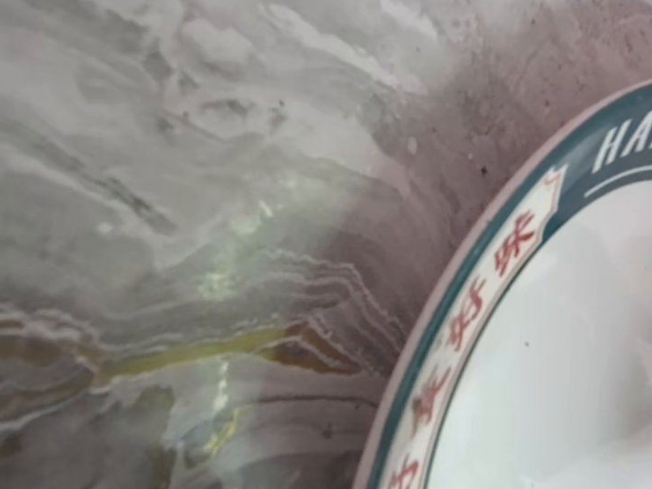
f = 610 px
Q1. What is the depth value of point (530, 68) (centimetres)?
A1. 12.1 centimetres

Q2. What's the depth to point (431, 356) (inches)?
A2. 3.8 inches

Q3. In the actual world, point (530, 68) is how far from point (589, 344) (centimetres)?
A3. 6.3 centimetres

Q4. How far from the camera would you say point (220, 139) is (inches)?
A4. 3.6 inches

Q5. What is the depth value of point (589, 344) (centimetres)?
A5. 13.9 centimetres

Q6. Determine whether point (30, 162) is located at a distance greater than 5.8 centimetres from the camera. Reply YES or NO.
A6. YES

